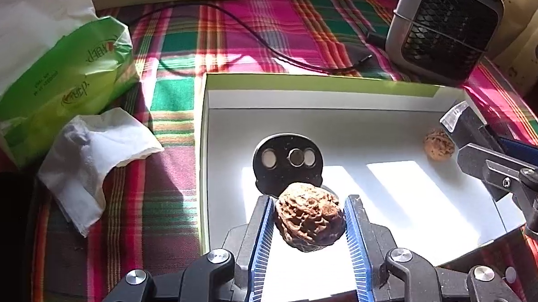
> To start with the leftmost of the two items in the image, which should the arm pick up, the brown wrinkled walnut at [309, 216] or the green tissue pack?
the green tissue pack
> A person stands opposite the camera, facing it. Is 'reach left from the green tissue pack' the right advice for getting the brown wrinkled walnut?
yes
